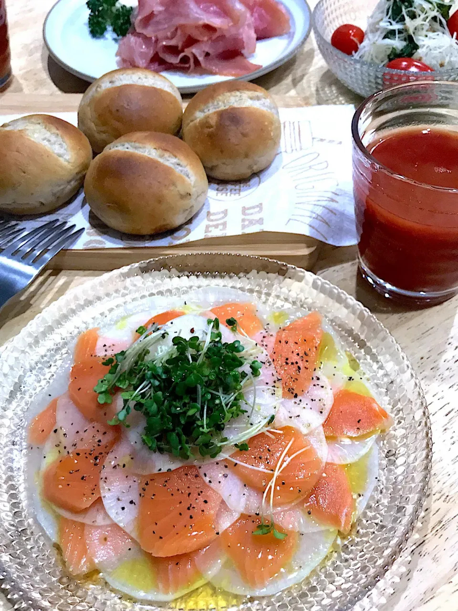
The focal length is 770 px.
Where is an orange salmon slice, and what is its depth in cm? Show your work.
Pixel: (269, 460)
Opposite edges: (229, 458), (322, 471)
Size in the image = √((322 − 229)² + (471 − 458)²) = 94 px
True size ≈ 3.8 cm
Depth = focal length × true size / size in the image = 770 × 3.8 / 94 = 31.1 cm
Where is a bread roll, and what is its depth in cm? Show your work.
Pixel: (145, 184)
Opposite edges: (84, 190), (206, 178)
Size in the image = √((206 − 84)² + (190 − 178)²) = 123 px
True size ≈ 6.8 cm
Depth = focal length × true size / size in the image = 770 × 6.8 / 123 = 42.6 cm
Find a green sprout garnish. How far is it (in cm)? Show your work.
Pixel: (181, 389)
Opposite edges: (98, 383), (243, 394)
Size in the image = √((243 − 98)² + (394 − 383)²) = 145 px
True size ≈ 6.0 cm
Depth = focal length × true size / size in the image = 770 × 6.0 / 145 = 31.9 cm
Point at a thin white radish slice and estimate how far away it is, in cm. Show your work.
Pixel: (283, 578)
Opposite edges: (208, 577), (328, 552)
Size in the image = √((328 − 208)² + (577 − 552)²) = 123 px
True size ≈ 4.7 cm
Depth = focal length × true size / size in the image = 770 × 4.7 / 123 = 29.4 cm
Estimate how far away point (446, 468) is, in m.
0.335
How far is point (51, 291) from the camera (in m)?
0.417
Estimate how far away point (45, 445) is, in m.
0.329
